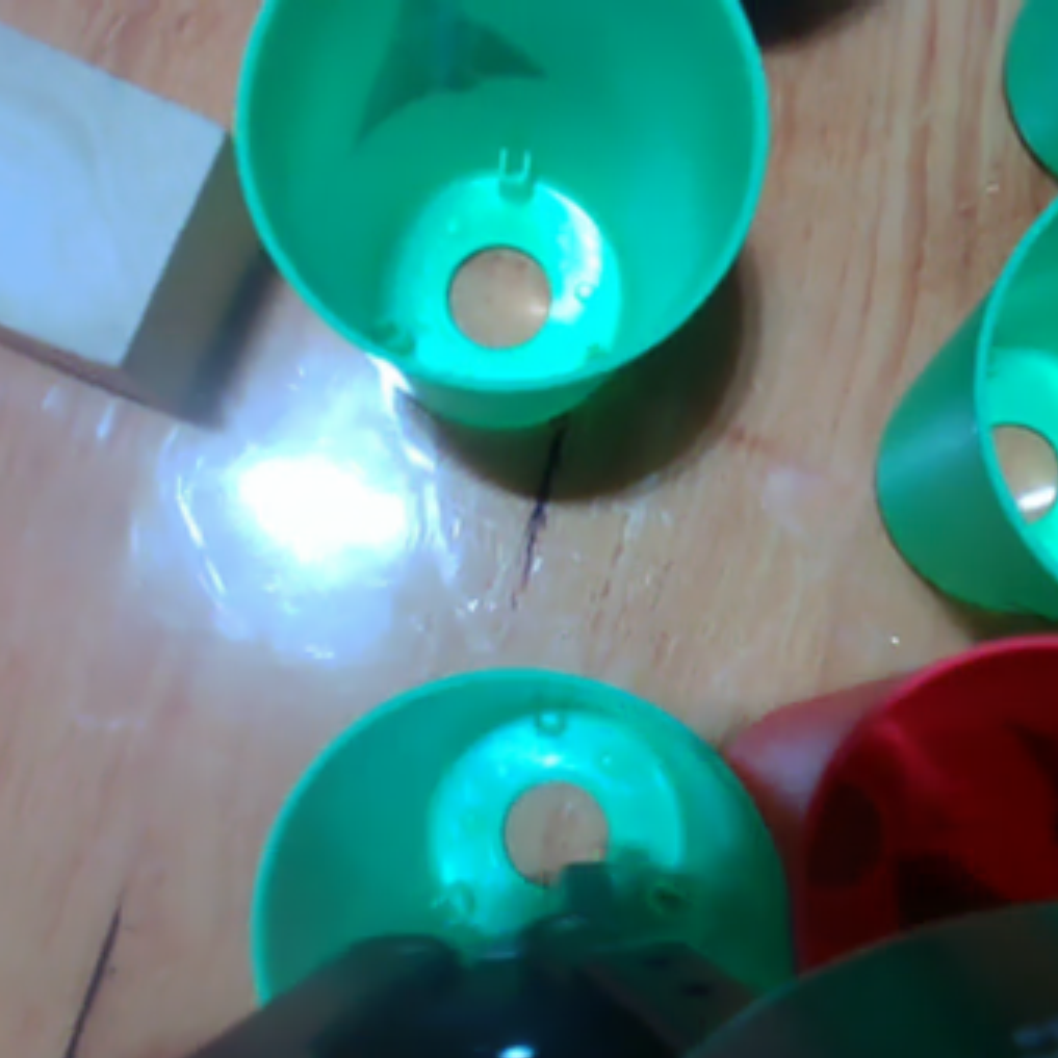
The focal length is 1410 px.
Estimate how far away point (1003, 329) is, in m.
0.286
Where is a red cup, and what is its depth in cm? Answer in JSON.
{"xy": [1031, 775], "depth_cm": 25.6}
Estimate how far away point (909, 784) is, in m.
0.271
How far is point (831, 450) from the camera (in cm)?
29.5
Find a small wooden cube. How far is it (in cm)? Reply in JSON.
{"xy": [67, 220], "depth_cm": 24.4}
